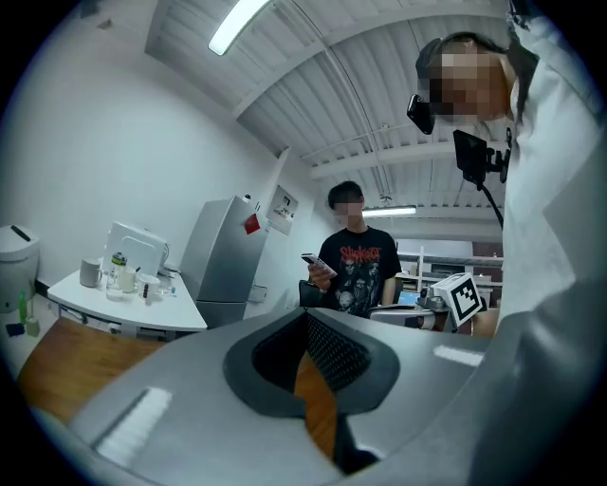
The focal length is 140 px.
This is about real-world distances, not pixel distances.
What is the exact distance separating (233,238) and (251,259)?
28.5 cm

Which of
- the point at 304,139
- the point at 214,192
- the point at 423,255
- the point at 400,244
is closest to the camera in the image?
the point at 214,192

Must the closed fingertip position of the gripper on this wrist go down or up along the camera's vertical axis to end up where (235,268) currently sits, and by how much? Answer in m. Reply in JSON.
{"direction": "down", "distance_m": 0.185}

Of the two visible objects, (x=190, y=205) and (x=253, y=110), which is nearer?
(x=190, y=205)

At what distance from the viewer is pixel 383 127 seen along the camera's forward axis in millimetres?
1348

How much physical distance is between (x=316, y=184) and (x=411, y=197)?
1.94m

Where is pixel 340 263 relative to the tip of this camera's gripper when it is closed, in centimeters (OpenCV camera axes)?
(19.4, 8.3, 69.3)

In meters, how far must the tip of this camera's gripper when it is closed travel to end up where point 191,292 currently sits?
1.23

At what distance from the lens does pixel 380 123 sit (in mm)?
1350

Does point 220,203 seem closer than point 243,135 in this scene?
Yes

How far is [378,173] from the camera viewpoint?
216.0 cm

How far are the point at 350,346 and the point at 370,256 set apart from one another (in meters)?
0.77

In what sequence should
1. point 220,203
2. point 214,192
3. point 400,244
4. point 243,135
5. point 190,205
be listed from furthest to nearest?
point 400,244, point 243,135, point 214,192, point 190,205, point 220,203

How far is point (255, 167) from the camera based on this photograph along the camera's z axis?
1834mm

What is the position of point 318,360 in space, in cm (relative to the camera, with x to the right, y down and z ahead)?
(0.8, 8.3, 8.1)

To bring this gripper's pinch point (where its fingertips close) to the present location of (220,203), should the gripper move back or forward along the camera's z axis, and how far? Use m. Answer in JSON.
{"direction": "forward", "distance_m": 0.992}

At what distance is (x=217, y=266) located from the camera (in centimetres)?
96.8

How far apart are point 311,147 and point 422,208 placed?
8.451 feet

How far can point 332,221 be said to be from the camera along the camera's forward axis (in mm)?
3642

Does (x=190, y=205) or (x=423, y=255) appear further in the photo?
(x=423, y=255)

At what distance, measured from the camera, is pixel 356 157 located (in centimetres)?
193.8

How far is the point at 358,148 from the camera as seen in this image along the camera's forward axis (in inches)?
72.18

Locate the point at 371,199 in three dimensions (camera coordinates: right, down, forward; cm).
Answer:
(145.7, -89.1, 296.1)

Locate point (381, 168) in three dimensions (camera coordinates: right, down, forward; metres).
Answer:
(1.056, -0.994, 1.736)

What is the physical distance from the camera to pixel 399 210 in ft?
7.27

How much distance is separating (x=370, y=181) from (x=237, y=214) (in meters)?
2.39

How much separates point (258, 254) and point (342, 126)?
1913 mm
